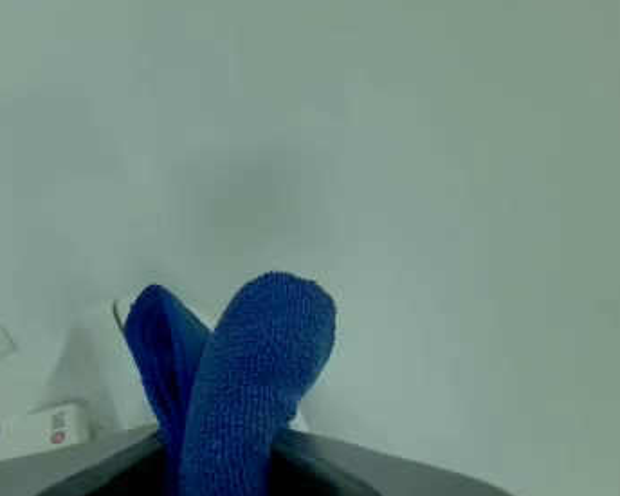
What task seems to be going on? The gripper seems to be holding or moving a blue cloth, perhaps to wipe the pale surface.
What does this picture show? A folded blue cloth is held in a dark gripper above a plain pale surface, with a few white objects partly visible at the lower left.
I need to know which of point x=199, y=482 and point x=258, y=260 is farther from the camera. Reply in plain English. Point x=258, y=260.
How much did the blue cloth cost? The photo doesn't show the cloth's price, so I can't tell.
